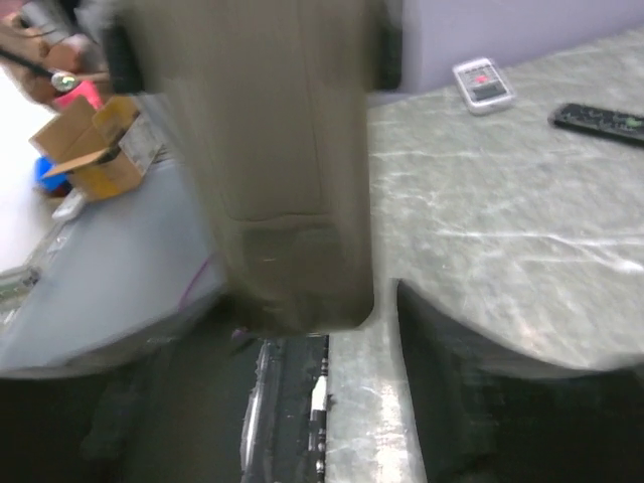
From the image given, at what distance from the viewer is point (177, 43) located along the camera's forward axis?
7.4cm

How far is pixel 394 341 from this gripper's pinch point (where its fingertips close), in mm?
222

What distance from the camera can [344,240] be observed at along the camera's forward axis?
10.4 cm

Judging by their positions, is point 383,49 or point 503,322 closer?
point 383,49

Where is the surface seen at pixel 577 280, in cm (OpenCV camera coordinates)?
(20.8, 3.4, 33.0)

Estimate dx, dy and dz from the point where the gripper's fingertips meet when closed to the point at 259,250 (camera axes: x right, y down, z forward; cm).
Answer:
(-1.3, -1.6, -4.6)

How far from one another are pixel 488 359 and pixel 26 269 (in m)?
0.760

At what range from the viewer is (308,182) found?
0.306 ft

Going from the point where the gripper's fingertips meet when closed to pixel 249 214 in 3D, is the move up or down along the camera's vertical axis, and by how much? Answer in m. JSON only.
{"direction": "up", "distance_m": 0.024}

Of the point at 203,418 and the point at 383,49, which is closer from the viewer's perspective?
the point at 383,49

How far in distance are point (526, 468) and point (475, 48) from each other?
0.680m

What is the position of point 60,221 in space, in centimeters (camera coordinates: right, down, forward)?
(-51.4, -3.3, 75.0)

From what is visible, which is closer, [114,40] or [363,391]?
[114,40]

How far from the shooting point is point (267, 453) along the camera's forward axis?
0.319 meters

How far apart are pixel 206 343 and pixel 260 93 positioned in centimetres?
6.4

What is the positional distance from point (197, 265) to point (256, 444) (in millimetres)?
259

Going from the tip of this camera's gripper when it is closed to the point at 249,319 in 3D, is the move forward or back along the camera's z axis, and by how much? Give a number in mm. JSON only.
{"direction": "back", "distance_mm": 32}

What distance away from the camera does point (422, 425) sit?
9.3 cm

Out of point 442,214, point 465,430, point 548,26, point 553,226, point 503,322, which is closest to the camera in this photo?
point 465,430

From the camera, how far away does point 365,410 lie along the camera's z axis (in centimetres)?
31.7

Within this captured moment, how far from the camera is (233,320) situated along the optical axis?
0.130m

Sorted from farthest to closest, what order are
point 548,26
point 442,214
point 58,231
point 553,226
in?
point 58,231 → point 548,26 → point 442,214 → point 553,226

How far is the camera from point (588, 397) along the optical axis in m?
0.038

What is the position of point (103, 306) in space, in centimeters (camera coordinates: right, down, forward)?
(-30.4, 9.0, 52.8)

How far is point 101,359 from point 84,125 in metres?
0.847

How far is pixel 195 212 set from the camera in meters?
0.609

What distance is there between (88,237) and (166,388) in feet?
2.337
